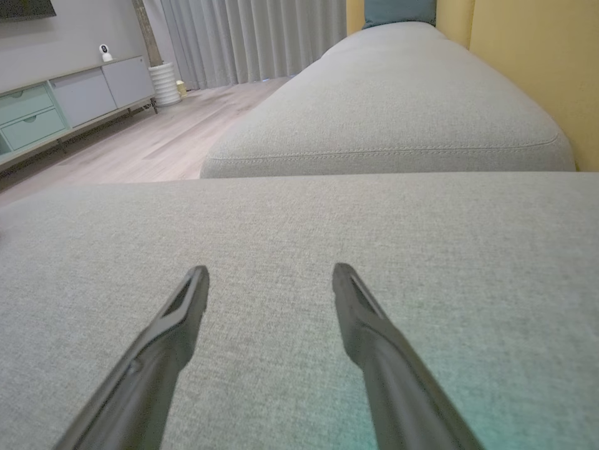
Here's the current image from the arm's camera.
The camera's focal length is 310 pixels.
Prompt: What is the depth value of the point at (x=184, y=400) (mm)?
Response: Approximately 112 millimeters

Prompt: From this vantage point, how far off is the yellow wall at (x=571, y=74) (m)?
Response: Approximately 0.483 meters

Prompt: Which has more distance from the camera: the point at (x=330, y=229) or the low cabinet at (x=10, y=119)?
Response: The low cabinet at (x=10, y=119)

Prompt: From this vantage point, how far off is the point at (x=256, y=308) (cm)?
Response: Approximately 14.8 centimeters

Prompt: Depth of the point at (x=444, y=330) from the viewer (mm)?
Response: Approximately 127 millimeters

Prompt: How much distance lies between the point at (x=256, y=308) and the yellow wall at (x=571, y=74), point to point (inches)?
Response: Approximately 23.2 inches

